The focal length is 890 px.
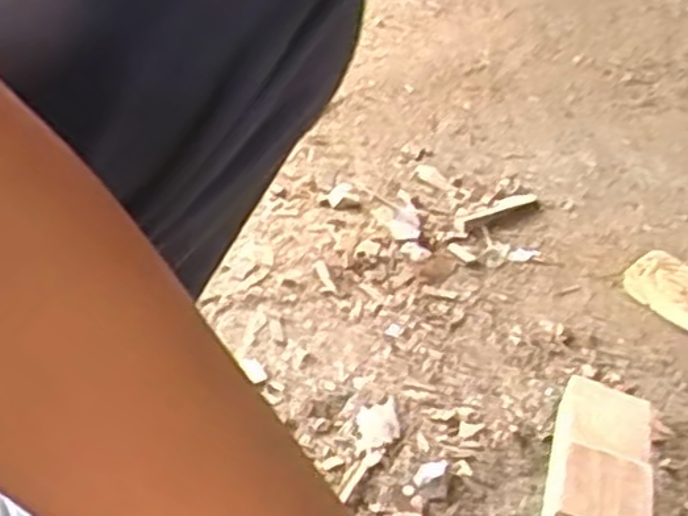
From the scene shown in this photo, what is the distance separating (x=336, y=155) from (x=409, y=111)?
0.337 ft

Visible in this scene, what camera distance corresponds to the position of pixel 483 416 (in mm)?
622

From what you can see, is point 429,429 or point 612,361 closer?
point 429,429

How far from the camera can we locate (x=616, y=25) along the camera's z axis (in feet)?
3.574

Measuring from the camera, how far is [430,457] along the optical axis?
58.5 cm

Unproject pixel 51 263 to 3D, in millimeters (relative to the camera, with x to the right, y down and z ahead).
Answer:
(-63, 1, 190)

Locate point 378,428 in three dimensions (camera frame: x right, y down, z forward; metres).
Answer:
(0.023, 0.113, 0.593)

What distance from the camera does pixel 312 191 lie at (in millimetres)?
787

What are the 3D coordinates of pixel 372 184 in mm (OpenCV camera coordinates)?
(26, -66, 800)

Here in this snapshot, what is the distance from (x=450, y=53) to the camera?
975 millimetres

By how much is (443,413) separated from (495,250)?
0.584 ft

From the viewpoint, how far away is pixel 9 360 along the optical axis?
0.633 feet

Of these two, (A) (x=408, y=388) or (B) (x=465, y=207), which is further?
(B) (x=465, y=207)

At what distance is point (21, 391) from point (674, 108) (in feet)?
2.900

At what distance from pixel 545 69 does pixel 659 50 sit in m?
0.148

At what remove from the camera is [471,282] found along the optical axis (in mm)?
711

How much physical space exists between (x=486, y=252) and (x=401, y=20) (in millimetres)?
385

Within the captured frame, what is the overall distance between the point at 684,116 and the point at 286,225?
1.536 ft

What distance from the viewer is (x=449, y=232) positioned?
74.5 cm

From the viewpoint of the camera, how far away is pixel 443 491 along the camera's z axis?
568 millimetres

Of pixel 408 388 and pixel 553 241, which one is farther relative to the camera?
pixel 553 241

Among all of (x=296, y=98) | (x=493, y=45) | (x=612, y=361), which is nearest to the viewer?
(x=296, y=98)

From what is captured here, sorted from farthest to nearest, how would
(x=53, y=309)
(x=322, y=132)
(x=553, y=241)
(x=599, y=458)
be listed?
1. (x=322, y=132)
2. (x=553, y=241)
3. (x=599, y=458)
4. (x=53, y=309)
